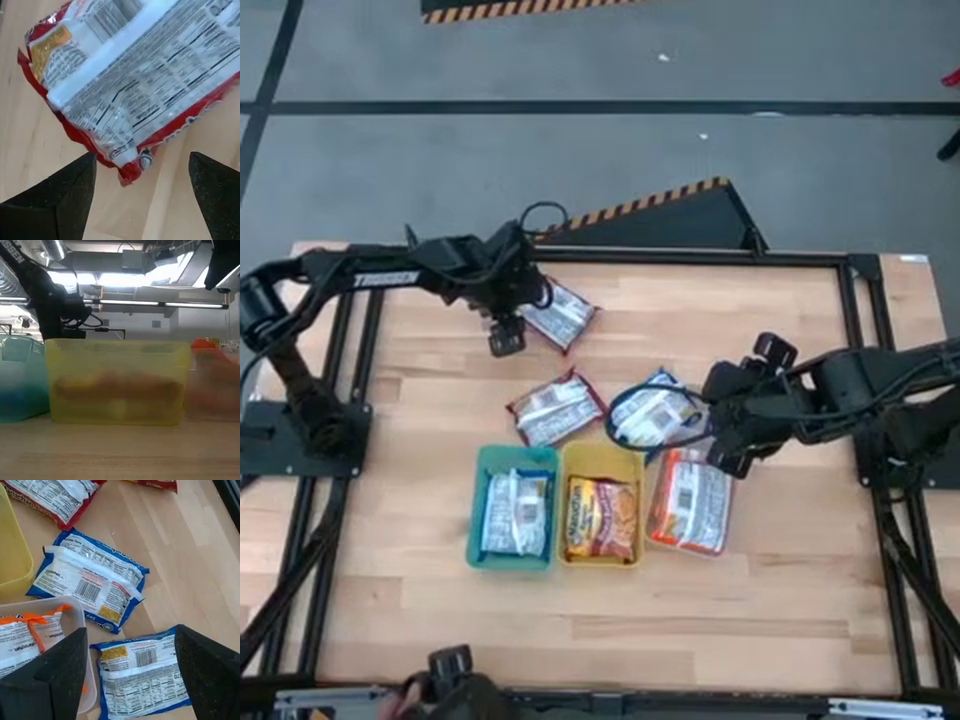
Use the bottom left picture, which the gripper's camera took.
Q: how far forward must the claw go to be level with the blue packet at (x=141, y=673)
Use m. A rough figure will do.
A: 0.14
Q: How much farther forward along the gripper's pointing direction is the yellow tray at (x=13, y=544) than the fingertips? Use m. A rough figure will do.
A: 0.19
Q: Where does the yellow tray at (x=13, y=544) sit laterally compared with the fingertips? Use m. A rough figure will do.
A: left: 0.14
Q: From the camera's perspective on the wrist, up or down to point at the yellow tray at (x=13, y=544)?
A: up
